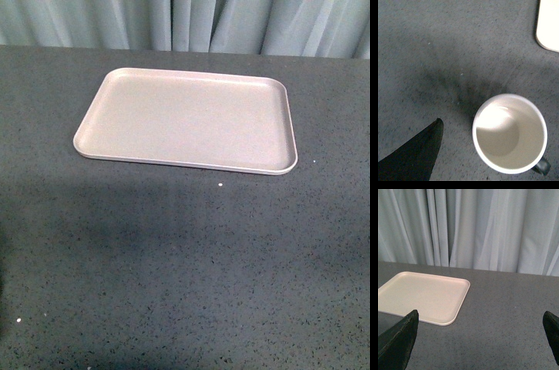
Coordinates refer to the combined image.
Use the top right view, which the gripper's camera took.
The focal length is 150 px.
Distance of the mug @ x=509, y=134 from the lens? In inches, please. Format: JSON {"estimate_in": 9.9}
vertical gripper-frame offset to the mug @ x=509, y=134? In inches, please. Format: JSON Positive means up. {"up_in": -4.6}
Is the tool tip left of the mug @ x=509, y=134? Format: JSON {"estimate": true}
